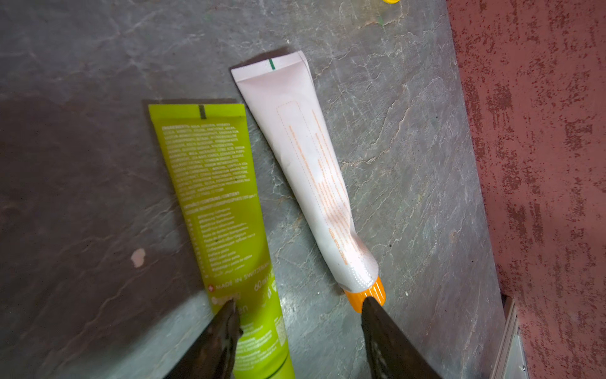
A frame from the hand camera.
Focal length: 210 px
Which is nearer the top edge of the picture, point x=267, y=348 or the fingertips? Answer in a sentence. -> The fingertips are nearer the top of the picture than point x=267, y=348.
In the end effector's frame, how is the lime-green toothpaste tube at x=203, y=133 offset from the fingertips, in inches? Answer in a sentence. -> In the end effector's own frame, reaching the lime-green toothpaste tube at x=203, y=133 takes a move of 1.9 inches left, 2.5 inches up and 1.7 inches forward.
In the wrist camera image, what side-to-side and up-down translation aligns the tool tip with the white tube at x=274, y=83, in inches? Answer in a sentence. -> In the wrist camera view, aligning the jaws with the white tube at x=274, y=83 takes a move of 0.6 inches left and 3.3 inches up.
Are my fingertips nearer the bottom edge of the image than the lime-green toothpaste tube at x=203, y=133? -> Yes.
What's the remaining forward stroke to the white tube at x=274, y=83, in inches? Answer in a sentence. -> Along the tool axis, the white tube at x=274, y=83 sits beyond the tool tip by 3.1 inches.
